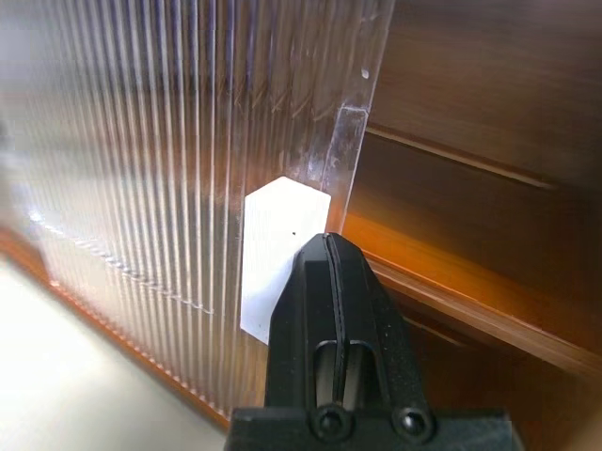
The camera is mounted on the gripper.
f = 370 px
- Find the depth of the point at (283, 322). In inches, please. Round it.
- Maybe 3 inches.
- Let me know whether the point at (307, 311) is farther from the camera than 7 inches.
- no
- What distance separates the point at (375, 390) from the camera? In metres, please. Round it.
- Looks like 0.07 metres.
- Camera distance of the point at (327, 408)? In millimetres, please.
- Close to 59 millimetres.
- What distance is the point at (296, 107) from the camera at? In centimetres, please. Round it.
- Depth: 11 centimetres.
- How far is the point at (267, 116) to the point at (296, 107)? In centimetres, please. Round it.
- roughly 1 centimetre
